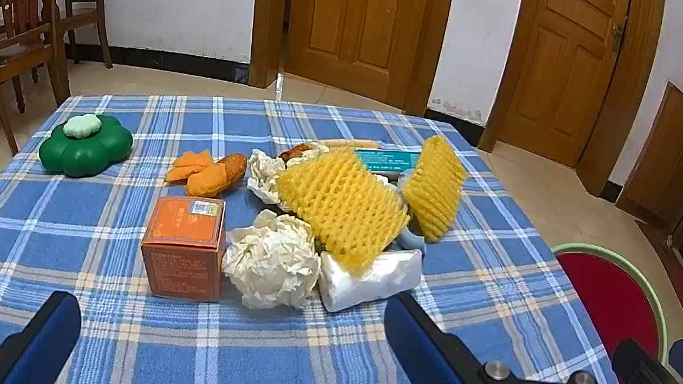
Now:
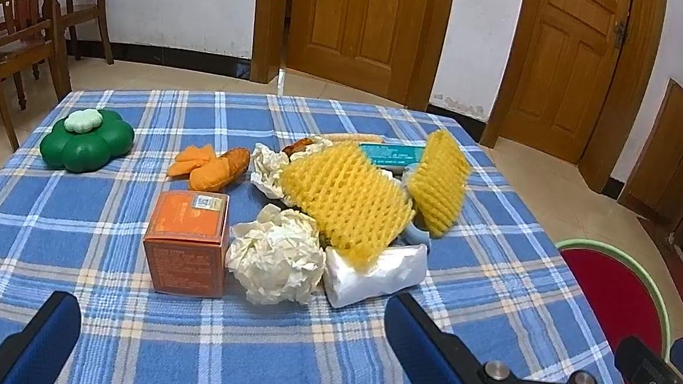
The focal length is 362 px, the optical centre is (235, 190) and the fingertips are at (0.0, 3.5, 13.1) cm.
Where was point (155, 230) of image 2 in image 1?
[153, 235]
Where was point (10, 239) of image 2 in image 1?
[9, 243]
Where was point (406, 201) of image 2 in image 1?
[401, 207]
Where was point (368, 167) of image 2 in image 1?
[364, 173]
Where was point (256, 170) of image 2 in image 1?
[253, 176]
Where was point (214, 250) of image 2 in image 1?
[211, 255]
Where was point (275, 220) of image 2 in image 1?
[271, 225]
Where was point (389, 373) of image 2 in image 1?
[383, 376]
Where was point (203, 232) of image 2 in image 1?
[200, 237]
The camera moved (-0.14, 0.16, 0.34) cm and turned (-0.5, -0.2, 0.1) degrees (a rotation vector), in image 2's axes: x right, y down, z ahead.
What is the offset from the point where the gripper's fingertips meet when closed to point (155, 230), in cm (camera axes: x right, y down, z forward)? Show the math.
In image 1: (153, 235)
Lens distortion: small
With the camera's turn undone = (153, 235) rotated by (0.5, 0.2, -0.1) degrees = (154, 232)
Shift in y = 232 - 230 = 2 px, too small to triangulate
Depth by eye ≈ 19.7 cm
Right of the camera = (x - centre x) × depth / focal length = (155 - 235) × 19.7 / 362 = -4.4 cm
Down from the camera = (y - centre y) × depth / focal length = (230 - 190) × 19.7 / 362 = 2.2 cm
Offset = (right, down, depth) - fingertips = (-4.4, 2.2, 19.7) - (0.0, 3.5, 13.1) = (-4.4, -1.3, 6.6) cm
Between the fingers? no
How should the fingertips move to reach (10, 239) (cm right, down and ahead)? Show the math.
In image 1: (9, 243)
Lens distortion: too large to triangulate
Depth by eye ≈ 24.5 cm
Right of the camera ≈ -17.8 cm
Down from the camera ≈ 3.9 cm
Offset = (right, down, depth) - fingertips = (-17.8, 3.9, 24.5) - (0.0, 3.5, 13.1) = (-17.8, 0.4, 11.4) cm
Between the fingers? no
